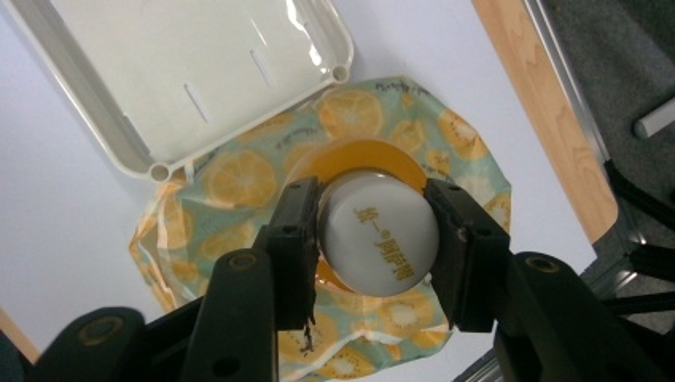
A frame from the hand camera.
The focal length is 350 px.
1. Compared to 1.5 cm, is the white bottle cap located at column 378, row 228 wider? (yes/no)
Yes
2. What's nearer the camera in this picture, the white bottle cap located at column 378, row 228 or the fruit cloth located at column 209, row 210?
Pretty sure it's the white bottle cap.
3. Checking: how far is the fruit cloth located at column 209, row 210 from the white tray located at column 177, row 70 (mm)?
I get 130 mm.
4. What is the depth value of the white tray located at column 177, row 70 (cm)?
Close to 28.9 cm.
